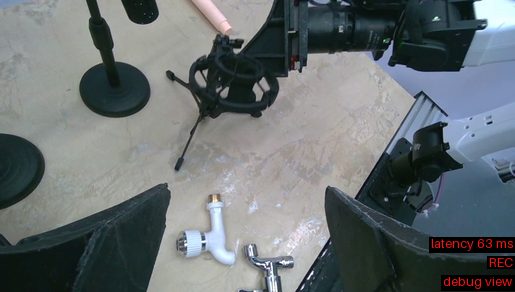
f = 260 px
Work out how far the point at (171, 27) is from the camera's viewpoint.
55.7 centimeters
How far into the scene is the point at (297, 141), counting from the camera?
54.0 centimeters
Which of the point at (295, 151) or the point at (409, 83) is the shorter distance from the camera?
The point at (295, 151)
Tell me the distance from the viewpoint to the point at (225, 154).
47.7 centimeters
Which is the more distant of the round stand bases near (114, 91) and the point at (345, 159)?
The point at (345, 159)
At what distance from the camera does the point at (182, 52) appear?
54.1 centimeters
